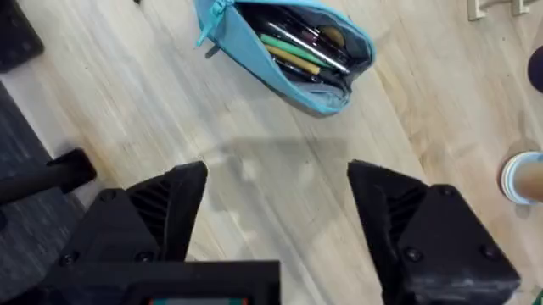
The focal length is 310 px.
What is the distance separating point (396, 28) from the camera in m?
0.440

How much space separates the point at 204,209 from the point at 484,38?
477 mm

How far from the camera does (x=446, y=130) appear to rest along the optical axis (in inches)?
18.17

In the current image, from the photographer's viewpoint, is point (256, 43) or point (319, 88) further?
point (319, 88)

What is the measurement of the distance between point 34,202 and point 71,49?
1037 mm

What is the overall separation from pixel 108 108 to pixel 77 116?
0.042 metres

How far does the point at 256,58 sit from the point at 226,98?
0.087 metres

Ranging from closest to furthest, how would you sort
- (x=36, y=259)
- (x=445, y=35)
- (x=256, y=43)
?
1. (x=256, y=43)
2. (x=445, y=35)
3. (x=36, y=259)

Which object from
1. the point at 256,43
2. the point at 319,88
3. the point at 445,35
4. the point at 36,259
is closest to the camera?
the point at 256,43

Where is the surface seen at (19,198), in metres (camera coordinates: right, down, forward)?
(-0.268, 0.053, 0.325)

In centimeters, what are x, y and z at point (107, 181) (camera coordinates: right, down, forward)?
(-23.1, 4.6, 42.7)

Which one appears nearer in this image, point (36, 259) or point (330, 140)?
point (330, 140)

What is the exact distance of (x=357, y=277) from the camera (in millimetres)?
472

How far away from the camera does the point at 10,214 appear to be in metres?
1.157

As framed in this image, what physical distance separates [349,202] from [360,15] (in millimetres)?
269

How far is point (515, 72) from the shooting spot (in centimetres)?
46.2

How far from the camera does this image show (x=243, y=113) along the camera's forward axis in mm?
434

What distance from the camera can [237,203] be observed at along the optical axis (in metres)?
0.445

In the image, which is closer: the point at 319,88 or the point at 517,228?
the point at 319,88

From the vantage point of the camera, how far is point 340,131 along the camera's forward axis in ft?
1.470

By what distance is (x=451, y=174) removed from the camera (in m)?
0.469

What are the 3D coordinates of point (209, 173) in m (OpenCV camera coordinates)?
(-0.092, 0.035, 0.438)

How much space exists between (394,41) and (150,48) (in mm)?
338
